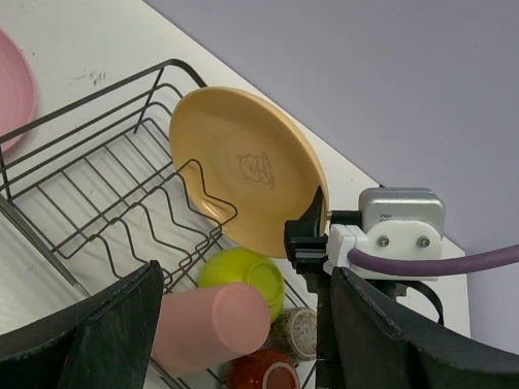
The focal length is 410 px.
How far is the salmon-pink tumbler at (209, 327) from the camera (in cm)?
35.6
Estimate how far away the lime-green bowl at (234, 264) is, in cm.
48.4
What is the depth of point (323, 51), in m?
0.603
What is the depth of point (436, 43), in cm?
55.6
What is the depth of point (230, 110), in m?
0.380
